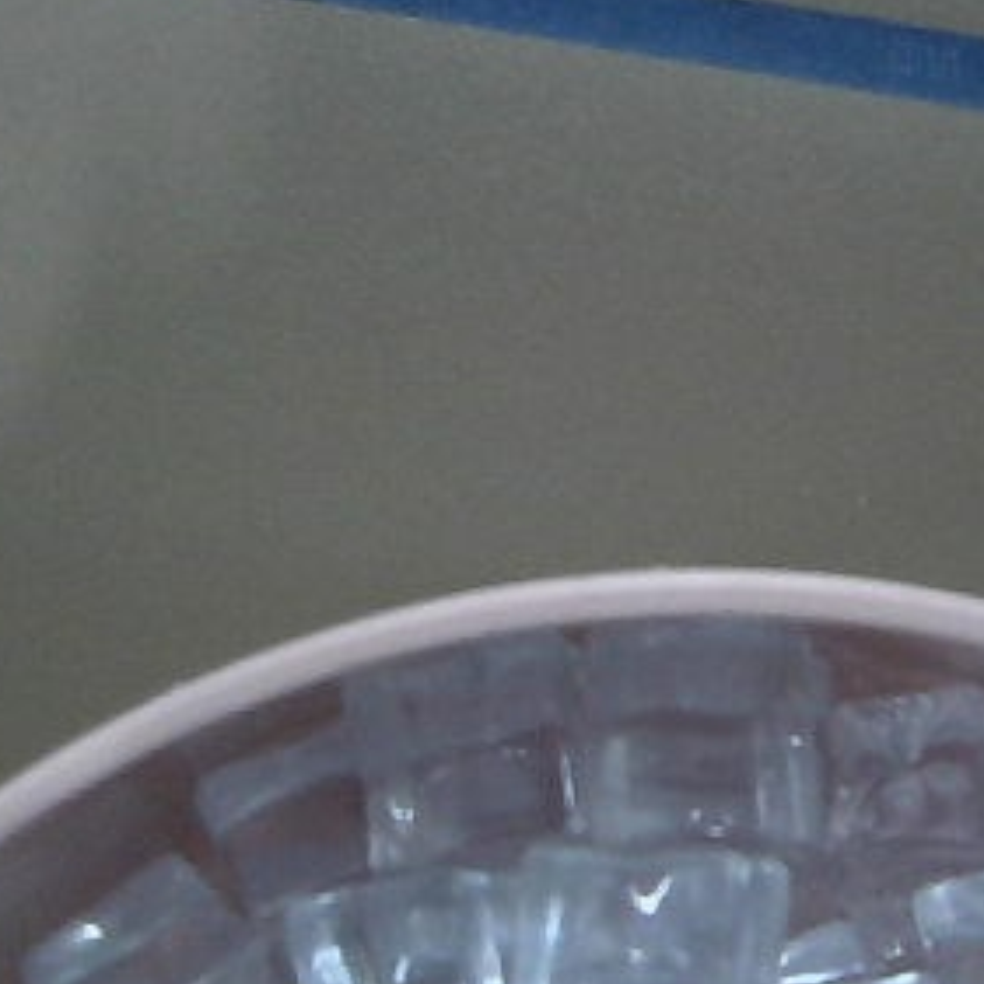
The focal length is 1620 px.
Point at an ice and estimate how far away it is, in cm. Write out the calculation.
Location: (460, 726)
Endpoints: (364, 777), (561, 741)
Apparent span = sqrt((561 - 364)^2 + (777 - 741)^2) = 200 px
True span: about 2.2 cm
Distance = focal length * true span / apparent span = 1620 * 2.2 / 200 = 17.8 cm
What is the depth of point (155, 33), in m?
0.22
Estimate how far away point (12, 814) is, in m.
0.13
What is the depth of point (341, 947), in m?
0.17
